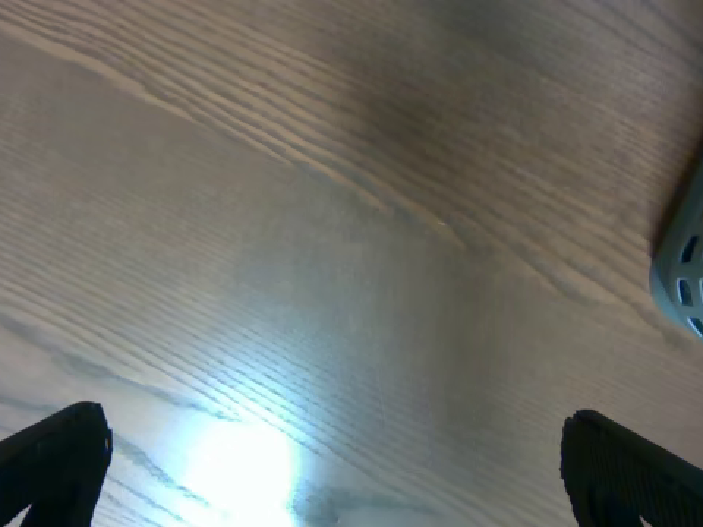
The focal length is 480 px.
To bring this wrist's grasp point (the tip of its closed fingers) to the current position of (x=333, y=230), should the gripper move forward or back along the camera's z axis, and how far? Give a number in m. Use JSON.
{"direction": "forward", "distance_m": 0.254}

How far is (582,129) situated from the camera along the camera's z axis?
359mm

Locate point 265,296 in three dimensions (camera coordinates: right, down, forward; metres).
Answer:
(-0.063, 0.024, 0.345)

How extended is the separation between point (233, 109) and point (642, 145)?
1.003 feet

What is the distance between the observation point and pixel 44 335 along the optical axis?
338mm

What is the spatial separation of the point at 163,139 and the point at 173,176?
2.8cm

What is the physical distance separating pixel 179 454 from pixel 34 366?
124mm

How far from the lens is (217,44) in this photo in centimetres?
34.9

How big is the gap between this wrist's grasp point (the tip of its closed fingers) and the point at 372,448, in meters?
0.271

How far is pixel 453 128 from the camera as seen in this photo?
35.5cm

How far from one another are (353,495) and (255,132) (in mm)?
275

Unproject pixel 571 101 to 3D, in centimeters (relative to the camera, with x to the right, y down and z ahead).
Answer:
(16.4, -12.1, 35.9)

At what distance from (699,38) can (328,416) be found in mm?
396

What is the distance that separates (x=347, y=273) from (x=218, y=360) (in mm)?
114

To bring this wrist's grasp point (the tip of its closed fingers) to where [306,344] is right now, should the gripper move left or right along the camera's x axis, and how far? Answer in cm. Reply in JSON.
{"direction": "left", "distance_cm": 2.9}

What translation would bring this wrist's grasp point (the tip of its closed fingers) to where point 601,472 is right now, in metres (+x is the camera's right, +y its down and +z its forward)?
(0.047, 0.002, -0.013)

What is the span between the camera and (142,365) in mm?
340

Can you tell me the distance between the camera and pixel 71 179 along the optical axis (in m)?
0.342

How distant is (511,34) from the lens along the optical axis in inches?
14.12

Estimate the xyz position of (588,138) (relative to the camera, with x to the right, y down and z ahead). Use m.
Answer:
(0.176, -0.093, 0.359)

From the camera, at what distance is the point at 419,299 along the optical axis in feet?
1.149

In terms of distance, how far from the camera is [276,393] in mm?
344
